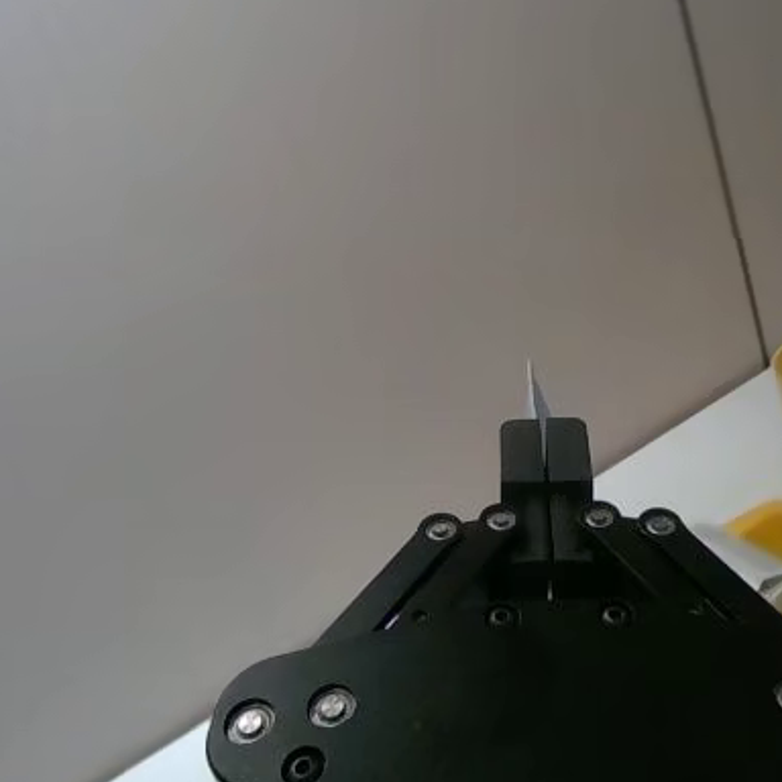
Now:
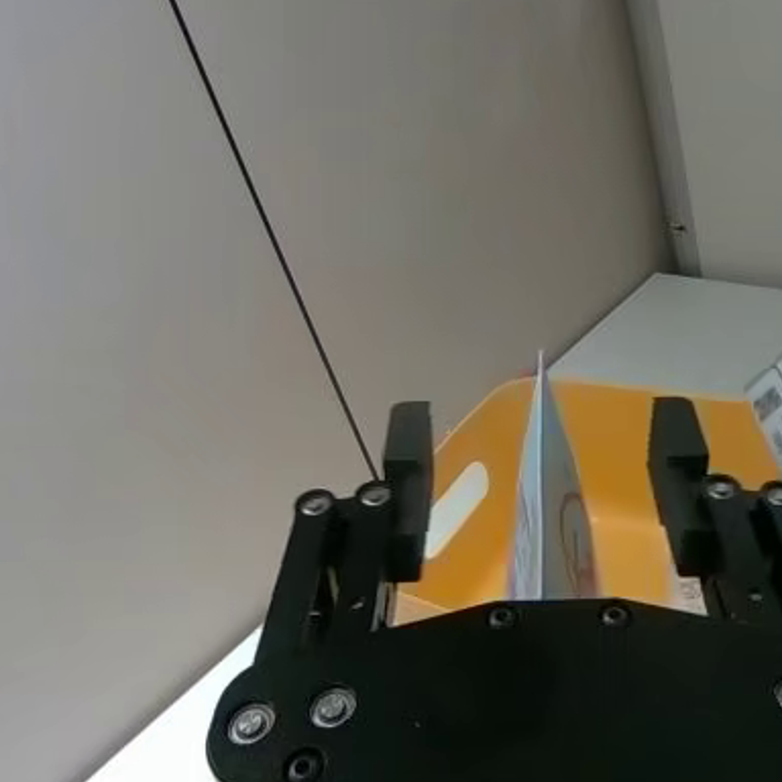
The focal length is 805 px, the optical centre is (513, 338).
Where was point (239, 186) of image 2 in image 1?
[685, 35]
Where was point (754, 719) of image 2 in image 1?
on the gripper
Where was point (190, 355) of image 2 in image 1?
[626, 187]
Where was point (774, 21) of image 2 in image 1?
out of view
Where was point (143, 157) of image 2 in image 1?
[615, 3]
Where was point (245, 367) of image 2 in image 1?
[667, 207]
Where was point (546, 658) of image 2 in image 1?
on the gripper
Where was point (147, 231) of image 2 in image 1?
[610, 70]
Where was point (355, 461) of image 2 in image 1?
[744, 315]
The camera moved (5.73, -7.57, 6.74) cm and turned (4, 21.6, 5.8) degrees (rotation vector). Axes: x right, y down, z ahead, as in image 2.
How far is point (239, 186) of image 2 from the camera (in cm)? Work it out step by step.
Same point in image 1: (685, 35)
Lens distortion: small
With the camera's turn undone = (685, 35) rotated by (-4, -21.6, -5.8) degrees = (350, 98)
Disparity in x = 350 − 239 = 111 px
Pixels from centre = 350 − 513 = -163 px
Depth = (focal length × move right − pixels from centre × move ahead) ÷ disparity = (805 × 5.73 − (-163) × 6.74) ÷ 111 = (4612.65 − (-1098.62)) ÷ 111 = 5711.27 ÷ 111 = 51.5 cm
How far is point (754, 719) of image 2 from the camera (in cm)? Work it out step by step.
Same point in image 1: it moves with the camera, so can't triangulate
Estimated depth ≈ 10.0 cm
